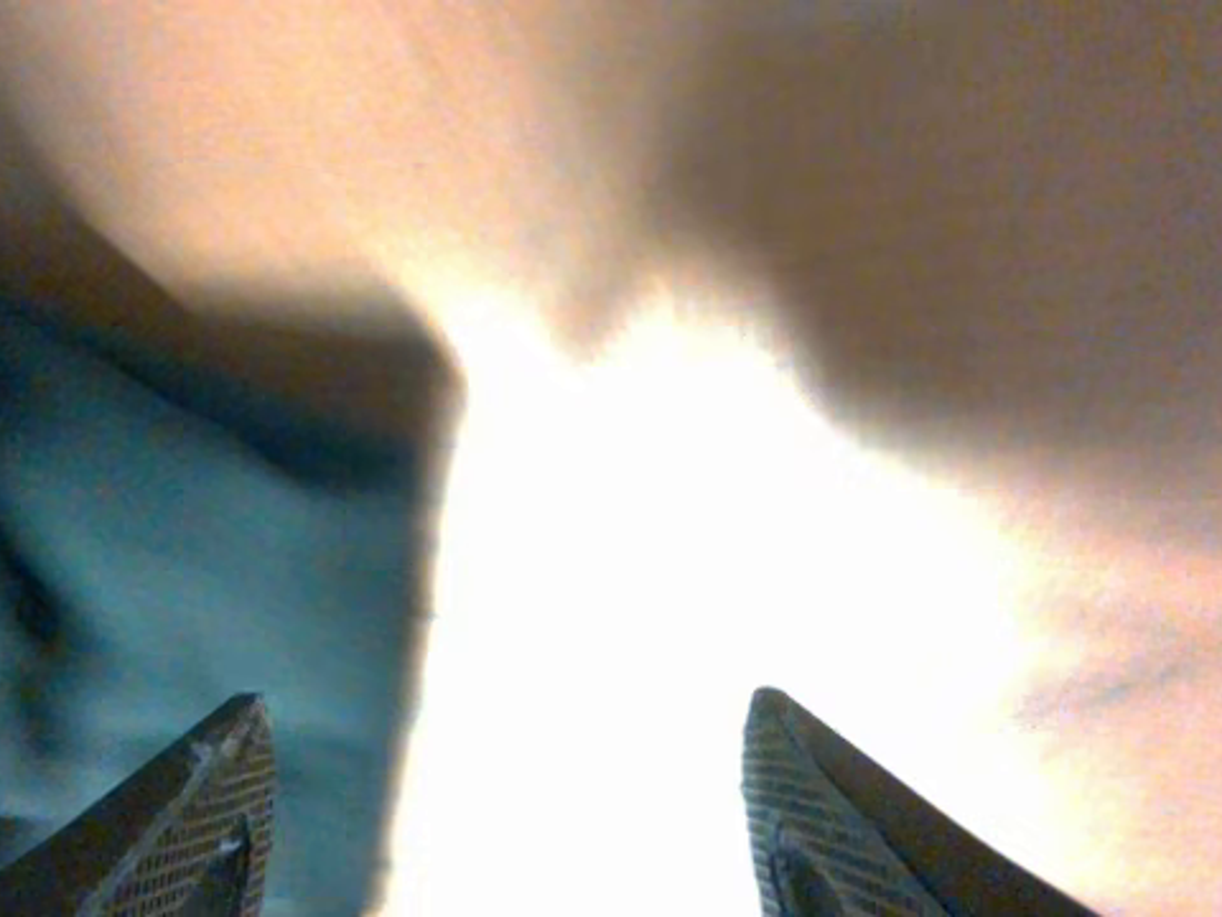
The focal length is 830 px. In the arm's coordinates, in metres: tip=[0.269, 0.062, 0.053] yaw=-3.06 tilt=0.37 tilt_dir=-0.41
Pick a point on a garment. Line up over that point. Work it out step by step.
Garment: at (42, 543)
Where the gripper would land: (619, 551)
Offset right in the image ≈ -0.133 m
Offset up in the image ≈ -0.012 m
Image right, in the arm's axes = (cos(yaw), sin(yaw)) = (cos(-3.06), sin(-3.06)) = (-0.997, -0.082)
Image up, in the arm's axes = (-sin(yaw), cos(yaw)) = (0.082, -0.997)
Move = offset right × image right + offset up × image up = -0.133 × (-0.997, -0.082) + (-0.012) × (0.082, -0.997) = (0.132, 0.023) m
Target = tip + move = (0.269, 0.062) + (0.132, 0.023) = (0.401, 0.085) m
Length of the move = √(0.132² + 0.023²) = 0.134 m
Lined up before moving (within 0.02 m)? 0.134 ≥ 0.02, so no
